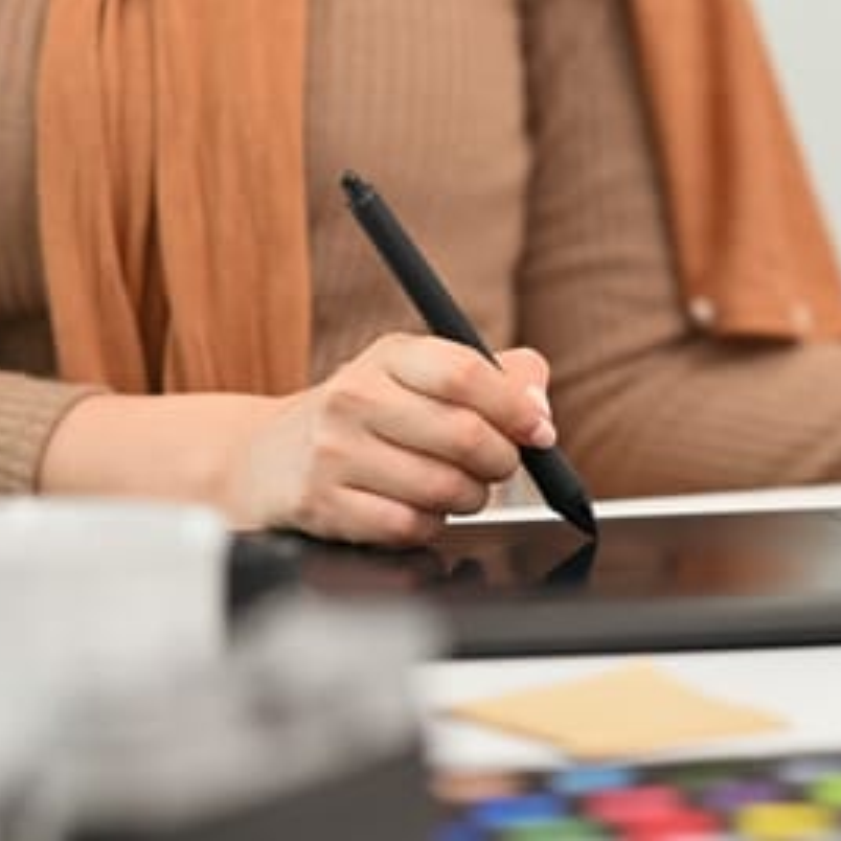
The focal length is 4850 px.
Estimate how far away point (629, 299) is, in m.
2.059
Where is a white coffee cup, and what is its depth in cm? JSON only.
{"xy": [58, 616], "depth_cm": 128.9}
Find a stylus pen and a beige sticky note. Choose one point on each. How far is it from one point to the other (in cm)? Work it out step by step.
Stylus pen: pixel (459, 331), depth ≈ 168.6 cm
Beige sticky note: pixel (619, 713), depth ≈ 143.5 cm
Gap in the image plane ≈ 12.7 cm
Depth gap = 168.6 − 143.5 = 25.1 cm
Total distance = √(gap in the image plane² + depth gap²) = √(12.7² + 25.1²) = 28.1 cm
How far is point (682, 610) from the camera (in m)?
1.541
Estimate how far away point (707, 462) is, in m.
2.032
